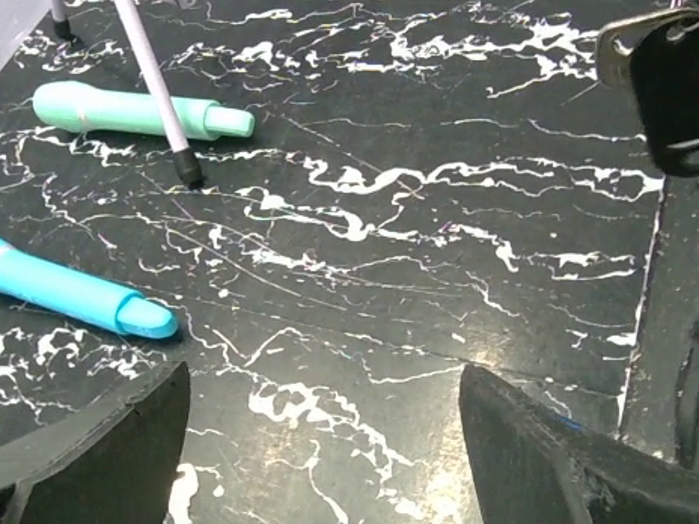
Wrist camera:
The range from the camera to the dark tag located at (684, 79) is 0.131 m.
The gap from the gripper tips to the metal key located at (634, 29) is around 0.107 m.
The left-right offset of the dark tag located at (684, 79) with respect to the end effector is 0.081 m to the right.
